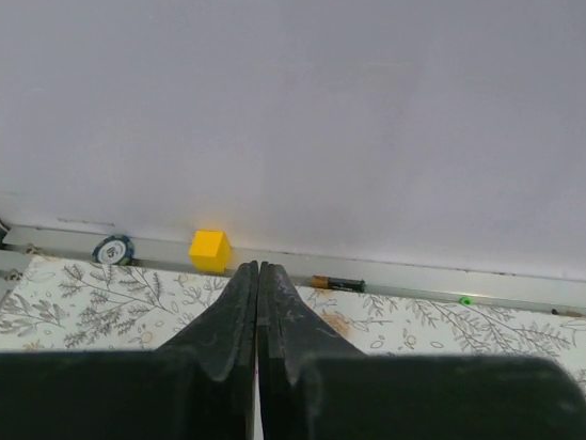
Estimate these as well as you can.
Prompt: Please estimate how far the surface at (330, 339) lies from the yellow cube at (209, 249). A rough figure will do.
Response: about 30 cm

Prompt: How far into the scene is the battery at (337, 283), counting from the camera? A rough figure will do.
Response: about 36 cm

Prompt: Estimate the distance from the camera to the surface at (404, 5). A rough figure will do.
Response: about 20 cm

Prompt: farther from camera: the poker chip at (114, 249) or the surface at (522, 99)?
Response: the poker chip at (114, 249)

